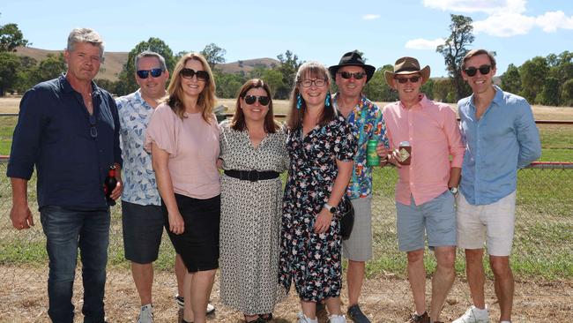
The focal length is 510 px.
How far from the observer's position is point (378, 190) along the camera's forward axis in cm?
991

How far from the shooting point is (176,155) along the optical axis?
358cm

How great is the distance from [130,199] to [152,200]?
173 mm

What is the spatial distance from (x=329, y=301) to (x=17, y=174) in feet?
7.78

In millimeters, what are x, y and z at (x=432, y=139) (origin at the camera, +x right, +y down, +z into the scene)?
(1135, -168, 3980)

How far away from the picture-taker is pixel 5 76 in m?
77.4

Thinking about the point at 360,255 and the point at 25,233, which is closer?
the point at 360,255

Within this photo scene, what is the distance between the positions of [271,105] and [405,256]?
272 centimetres

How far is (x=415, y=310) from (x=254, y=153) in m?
1.93

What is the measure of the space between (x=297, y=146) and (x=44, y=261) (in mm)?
3195

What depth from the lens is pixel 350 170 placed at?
3.68m

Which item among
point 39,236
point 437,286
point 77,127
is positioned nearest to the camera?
point 77,127

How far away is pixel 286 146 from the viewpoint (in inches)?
151

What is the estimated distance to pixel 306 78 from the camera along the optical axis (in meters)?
3.69

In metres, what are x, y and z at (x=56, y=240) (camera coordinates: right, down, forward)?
(-1.53, 0.52, 3.40)

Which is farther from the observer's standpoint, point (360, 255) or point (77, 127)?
point (360, 255)

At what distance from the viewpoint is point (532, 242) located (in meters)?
6.37

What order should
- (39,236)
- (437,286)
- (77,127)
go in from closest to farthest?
(77,127), (437,286), (39,236)

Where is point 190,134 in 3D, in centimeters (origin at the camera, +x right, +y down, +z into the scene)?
(-67, -19, 360)

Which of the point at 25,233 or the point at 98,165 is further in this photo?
the point at 25,233

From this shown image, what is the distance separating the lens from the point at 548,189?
10359 mm

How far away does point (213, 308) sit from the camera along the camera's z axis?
14.2 ft

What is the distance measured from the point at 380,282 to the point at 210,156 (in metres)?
2.24
